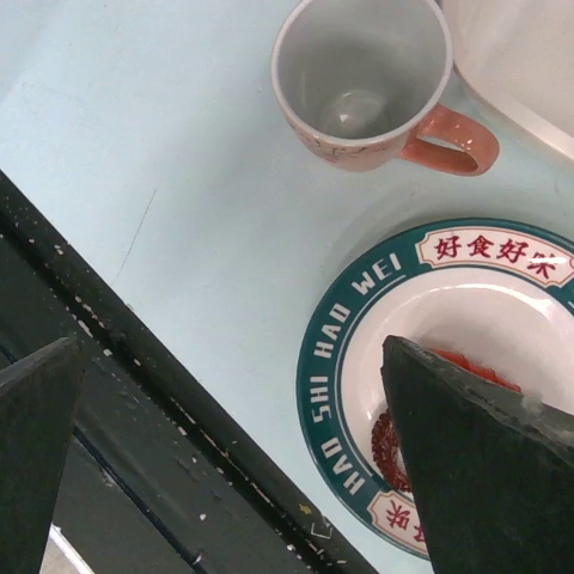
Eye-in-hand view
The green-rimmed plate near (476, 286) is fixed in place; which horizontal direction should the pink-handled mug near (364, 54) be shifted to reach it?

right

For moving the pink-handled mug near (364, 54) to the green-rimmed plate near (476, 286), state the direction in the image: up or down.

down

